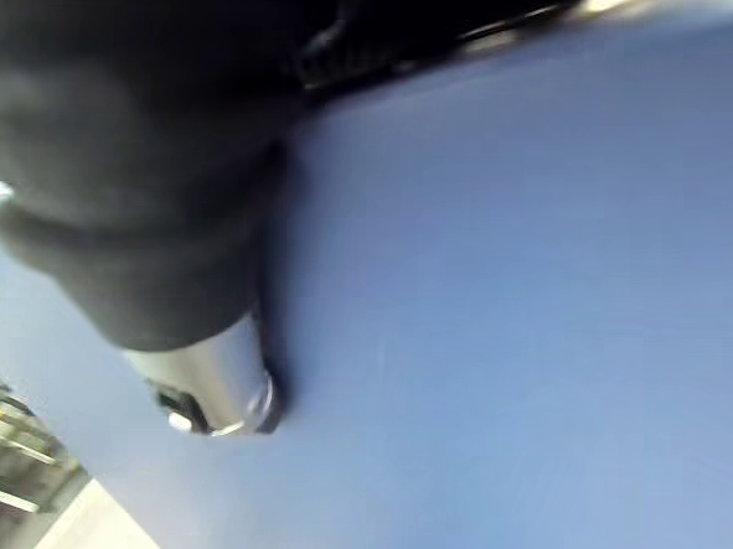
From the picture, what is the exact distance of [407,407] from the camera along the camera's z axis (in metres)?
0.08

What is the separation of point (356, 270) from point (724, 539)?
0.261ft

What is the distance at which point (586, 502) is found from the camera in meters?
0.07

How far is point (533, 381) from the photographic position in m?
0.06

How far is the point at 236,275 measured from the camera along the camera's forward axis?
0.237 feet

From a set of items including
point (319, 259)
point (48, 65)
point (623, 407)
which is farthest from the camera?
point (319, 259)

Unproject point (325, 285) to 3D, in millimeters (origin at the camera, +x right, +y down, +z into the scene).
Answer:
(-9, 3, 82)

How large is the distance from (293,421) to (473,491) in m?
0.05

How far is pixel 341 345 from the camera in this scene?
0.09m

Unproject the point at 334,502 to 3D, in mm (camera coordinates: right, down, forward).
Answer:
(-10, 72, 114)

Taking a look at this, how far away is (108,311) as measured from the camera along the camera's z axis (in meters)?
0.06

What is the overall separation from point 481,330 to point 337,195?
0.04 metres

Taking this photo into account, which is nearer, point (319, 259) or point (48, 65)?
point (48, 65)

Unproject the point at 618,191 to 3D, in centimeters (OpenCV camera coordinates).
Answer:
(3.3, -1.1, 5.0)

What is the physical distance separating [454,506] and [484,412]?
0.119ft

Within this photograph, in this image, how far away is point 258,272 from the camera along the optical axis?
8.2 centimetres

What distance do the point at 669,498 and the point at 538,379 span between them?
3.1 centimetres

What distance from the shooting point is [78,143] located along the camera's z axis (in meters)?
0.07

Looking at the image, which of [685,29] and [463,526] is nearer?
[685,29]

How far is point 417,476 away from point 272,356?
4.7cm

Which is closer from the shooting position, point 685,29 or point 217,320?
point 685,29

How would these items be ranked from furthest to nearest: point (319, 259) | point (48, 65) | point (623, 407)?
point (319, 259), point (623, 407), point (48, 65)

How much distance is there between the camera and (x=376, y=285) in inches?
2.90
